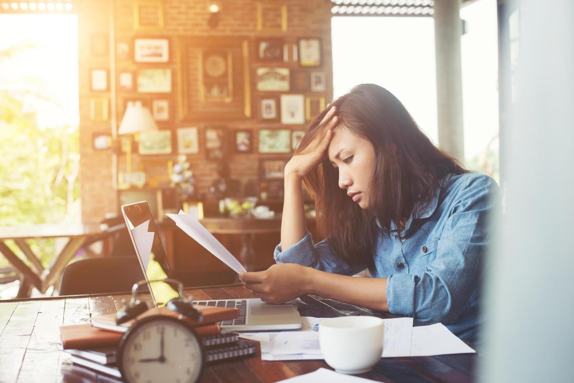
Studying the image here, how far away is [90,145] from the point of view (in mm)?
6094

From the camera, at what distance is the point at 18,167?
734cm

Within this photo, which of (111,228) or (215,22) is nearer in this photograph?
(111,228)

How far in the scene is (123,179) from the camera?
600cm

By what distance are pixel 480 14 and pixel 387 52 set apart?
1.28m

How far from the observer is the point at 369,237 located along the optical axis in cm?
161

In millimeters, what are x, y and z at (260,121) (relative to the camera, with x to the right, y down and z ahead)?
(-345, -904, 6426)

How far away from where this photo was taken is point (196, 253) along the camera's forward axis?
217 inches

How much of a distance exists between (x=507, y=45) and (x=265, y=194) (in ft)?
10.6

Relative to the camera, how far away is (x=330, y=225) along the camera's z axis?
1686mm

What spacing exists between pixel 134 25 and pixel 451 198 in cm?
571

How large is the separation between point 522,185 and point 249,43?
621 centimetres

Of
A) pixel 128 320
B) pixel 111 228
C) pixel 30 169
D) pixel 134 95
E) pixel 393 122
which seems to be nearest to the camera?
pixel 128 320

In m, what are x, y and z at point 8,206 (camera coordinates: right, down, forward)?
(-4.17, 0.22, 7.41)

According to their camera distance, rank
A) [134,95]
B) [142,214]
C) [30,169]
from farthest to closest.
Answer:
[30,169] > [134,95] > [142,214]

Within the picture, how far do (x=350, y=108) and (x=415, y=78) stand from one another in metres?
5.94

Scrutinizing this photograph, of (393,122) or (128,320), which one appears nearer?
(128,320)

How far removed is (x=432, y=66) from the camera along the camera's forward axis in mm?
7090

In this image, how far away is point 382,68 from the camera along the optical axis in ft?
22.9

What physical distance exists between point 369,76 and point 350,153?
573 cm

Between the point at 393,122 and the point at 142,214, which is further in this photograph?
the point at 393,122

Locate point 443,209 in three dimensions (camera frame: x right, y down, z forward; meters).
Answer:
(0.44, 0.05, 1.39)

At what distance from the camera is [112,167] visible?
6.13 metres
